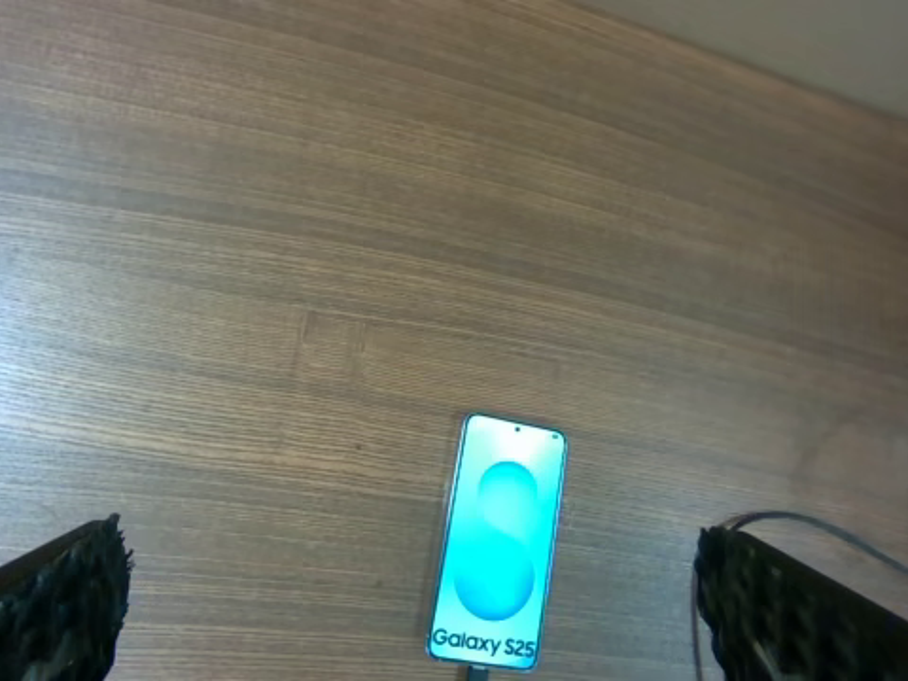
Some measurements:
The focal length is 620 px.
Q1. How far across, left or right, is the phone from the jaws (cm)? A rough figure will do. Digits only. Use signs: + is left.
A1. -5

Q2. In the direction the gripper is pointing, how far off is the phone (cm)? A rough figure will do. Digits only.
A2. 22

